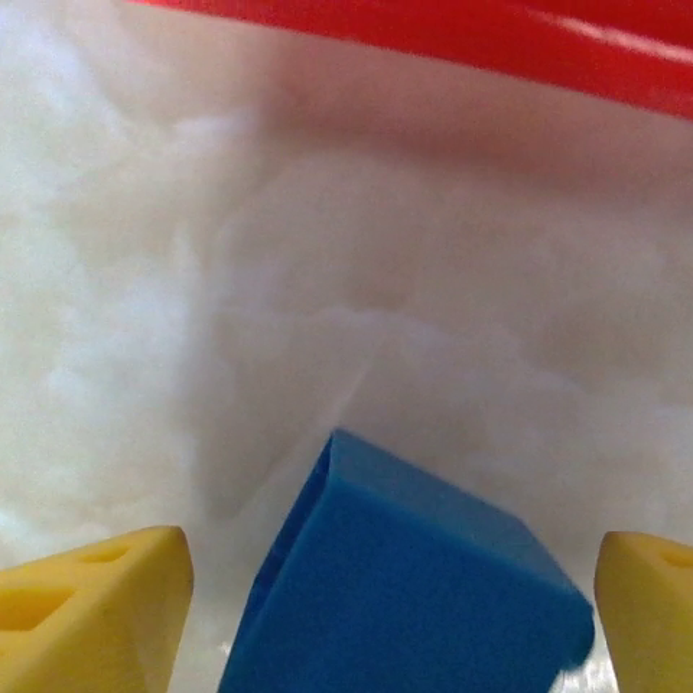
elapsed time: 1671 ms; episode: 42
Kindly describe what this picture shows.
The picture shows a blue block between two yellow gripper fingers above a pale, mottled surface, with part of a glossy red object at the top.
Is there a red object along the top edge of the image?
Yes, a glossy red object is visible along the top edge.
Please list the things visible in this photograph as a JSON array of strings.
["blue block", "yellow gripper fingers", "glossy red object", "pale mottled surface"]
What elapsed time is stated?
1671 ms
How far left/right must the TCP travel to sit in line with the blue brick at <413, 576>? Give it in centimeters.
right: 0.2 cm
